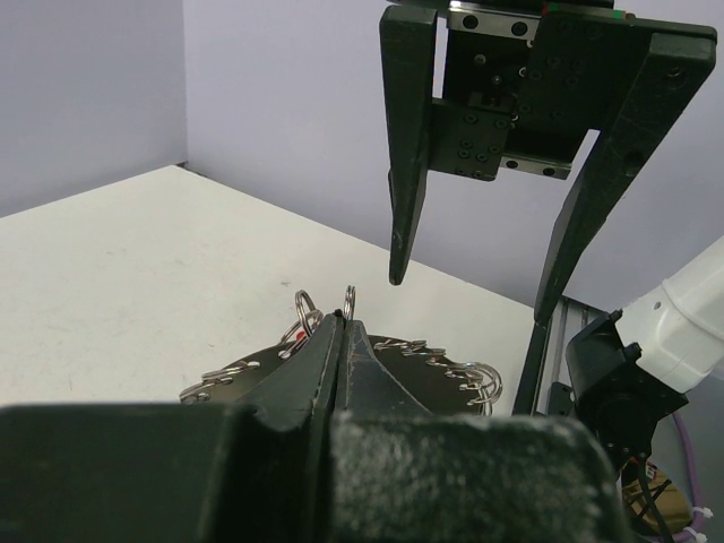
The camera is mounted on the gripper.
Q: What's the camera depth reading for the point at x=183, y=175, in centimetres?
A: The depth of the point at x=183, y=175 is 81.2 cm.
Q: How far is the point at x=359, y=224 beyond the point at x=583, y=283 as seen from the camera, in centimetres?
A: From the viewpoint, the point at x=359, y=224 is farther than the point at x=583, y=283 by approximately 12.1 cm.
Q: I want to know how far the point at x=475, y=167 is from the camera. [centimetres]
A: The point at x=475, y=167 is at a depth of 24.6 cm.
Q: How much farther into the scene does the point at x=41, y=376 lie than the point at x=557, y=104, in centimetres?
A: The camera's distance to the point at x=41, y=376 is greater than its distance to the point at x=557, y=104 by 21.2 cm.
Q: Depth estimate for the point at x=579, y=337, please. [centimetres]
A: The point at x=579, y=337 sits 39.5 cm from the camera.
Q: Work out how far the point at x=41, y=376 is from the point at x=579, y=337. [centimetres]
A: distance from the point at x=41, y=376 to the point at x=579, y=337 is roughly 49.4 cm
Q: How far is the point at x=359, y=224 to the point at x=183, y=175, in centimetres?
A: Taking depth into account, the point at x=359, y=224 and the point at x=183, y=175 are 33.6 cm apart.
